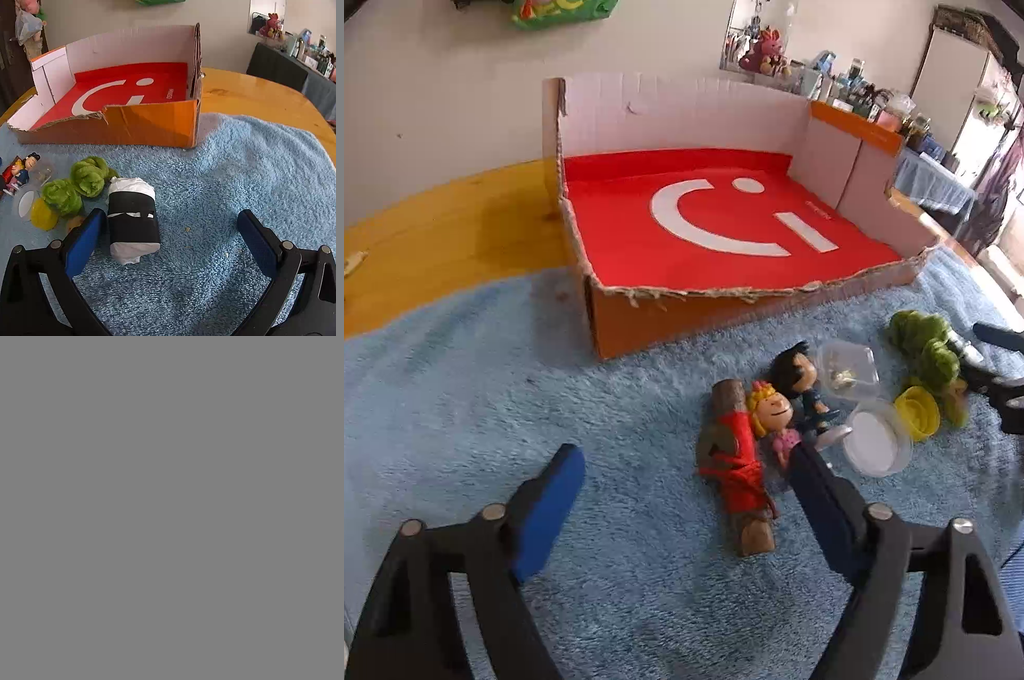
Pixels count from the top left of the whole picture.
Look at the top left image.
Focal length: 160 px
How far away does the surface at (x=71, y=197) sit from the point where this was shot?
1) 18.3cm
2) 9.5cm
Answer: 2
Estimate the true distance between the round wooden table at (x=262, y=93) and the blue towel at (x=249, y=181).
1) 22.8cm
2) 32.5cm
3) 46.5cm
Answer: 1
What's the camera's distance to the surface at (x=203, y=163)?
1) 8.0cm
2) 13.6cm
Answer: 2
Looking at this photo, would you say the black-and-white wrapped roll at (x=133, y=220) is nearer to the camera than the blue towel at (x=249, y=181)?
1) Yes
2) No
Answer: 1
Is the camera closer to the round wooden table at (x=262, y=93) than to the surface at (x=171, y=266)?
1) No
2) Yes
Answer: 1
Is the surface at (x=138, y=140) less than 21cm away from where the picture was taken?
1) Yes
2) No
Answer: 1
